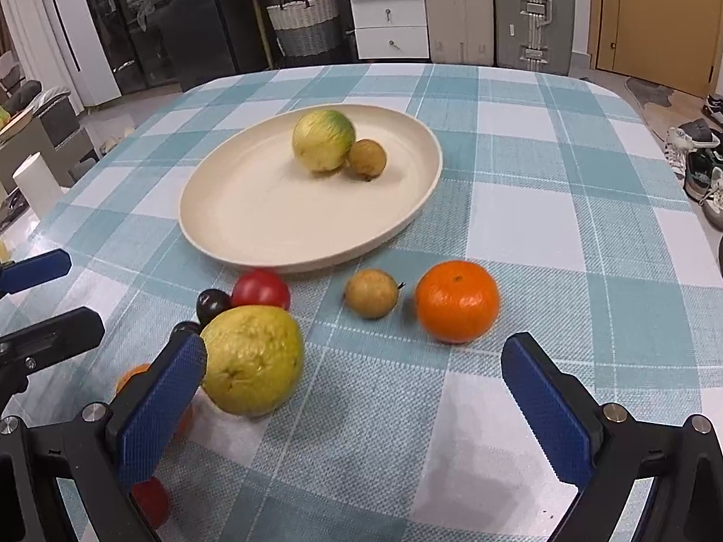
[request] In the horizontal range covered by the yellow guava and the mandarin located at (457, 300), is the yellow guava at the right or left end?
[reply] left
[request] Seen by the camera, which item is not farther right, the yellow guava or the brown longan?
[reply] the yellow guava
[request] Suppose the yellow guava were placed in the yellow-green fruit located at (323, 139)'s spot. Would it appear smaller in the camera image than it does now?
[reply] yes
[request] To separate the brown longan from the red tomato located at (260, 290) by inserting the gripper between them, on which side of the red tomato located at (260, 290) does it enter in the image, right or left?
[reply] right
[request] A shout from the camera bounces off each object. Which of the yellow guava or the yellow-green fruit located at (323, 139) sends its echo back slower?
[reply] the yellow-green fruit
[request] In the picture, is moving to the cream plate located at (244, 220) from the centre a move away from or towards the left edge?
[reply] towards
